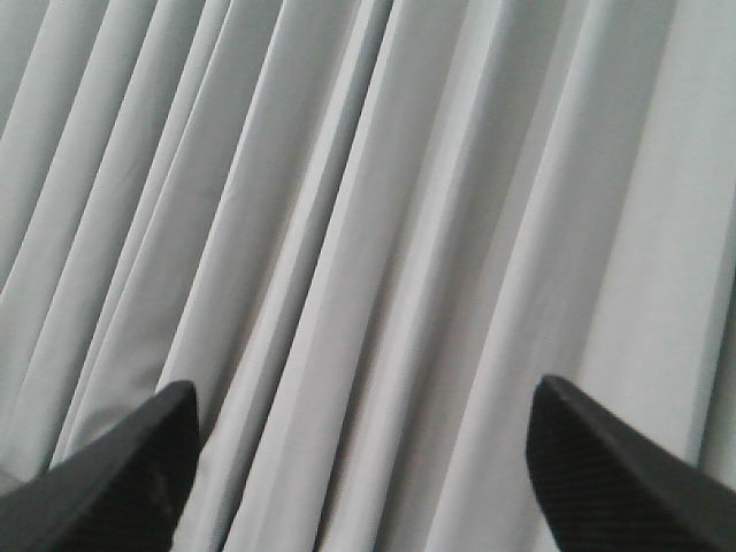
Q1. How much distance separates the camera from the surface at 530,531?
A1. approx. 611 mm

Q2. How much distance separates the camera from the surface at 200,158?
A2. approx. 806 mm

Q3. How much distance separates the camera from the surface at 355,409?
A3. approx. 697 mm

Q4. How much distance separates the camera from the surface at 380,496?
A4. approx. 639 mm

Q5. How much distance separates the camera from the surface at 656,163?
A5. approx. 607 mm

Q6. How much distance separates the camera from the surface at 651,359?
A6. approx. 580 mm

